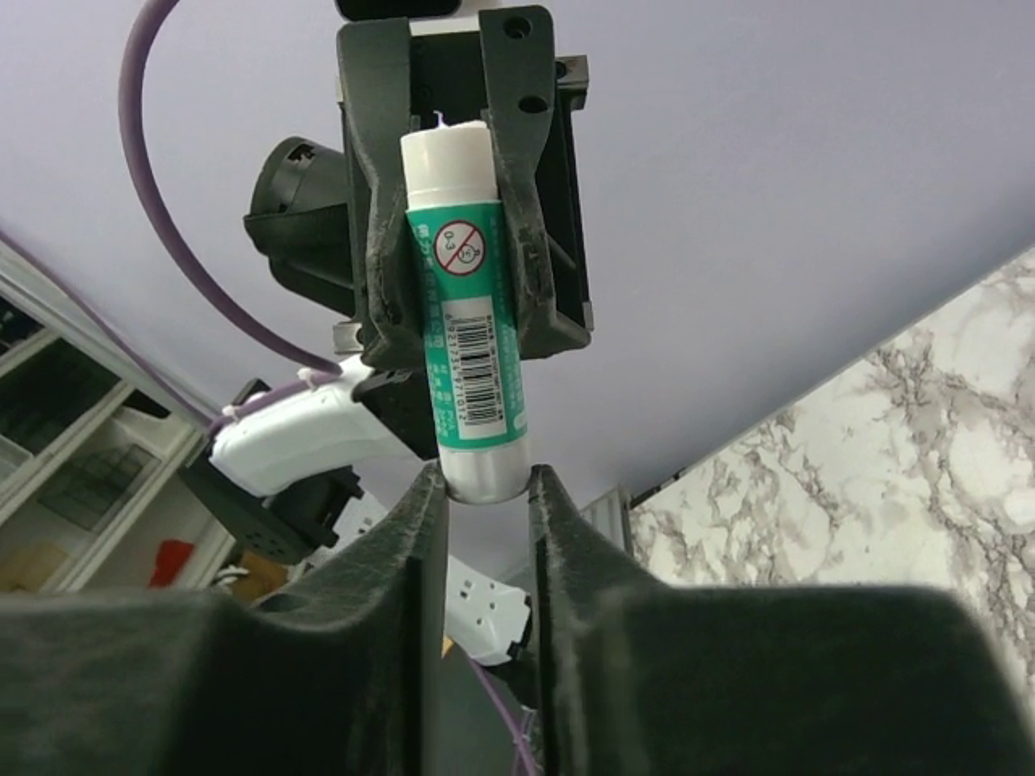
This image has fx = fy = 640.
I'd like the distance from the camera to the small white cap near x=447, y=160. Give it in cm. No need to be exact.

11cm

How far off is the glue stick from whoever took this picture? Give it in cm. No need to be exact.

11cm

3cm wide hole, the glue stick pass or not

yes

2.8cm wide hole, the small white cap near x=447, y=160 pass or not

yes

Please determine how far apart the small white cap near x=447, y=160 and the glue stick near x=455, y=214 are. Give it in cm. No need to be exact.

1cm

The glue stick, length end to end? Give it in cm. No need to be exact.

7cm

